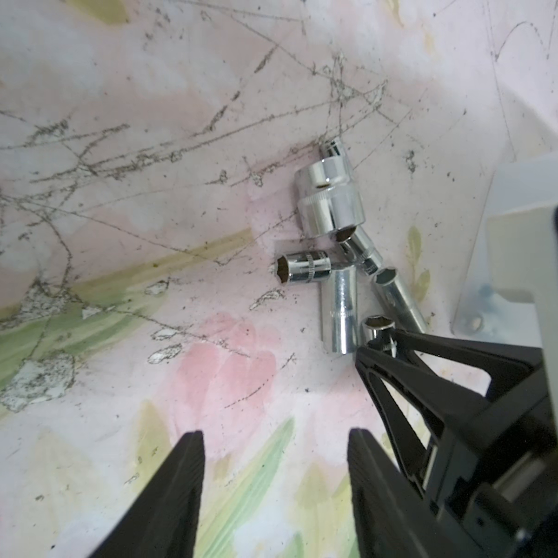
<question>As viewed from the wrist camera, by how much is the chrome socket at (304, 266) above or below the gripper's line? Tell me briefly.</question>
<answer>Jog 19 millimeters up.</answer>
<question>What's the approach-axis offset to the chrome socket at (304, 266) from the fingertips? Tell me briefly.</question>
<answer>81 millimeters ahead.</answer>
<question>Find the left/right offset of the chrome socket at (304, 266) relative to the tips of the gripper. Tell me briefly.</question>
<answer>15 millimeters right to line up with the chrome socket at (304, 266).</answer>
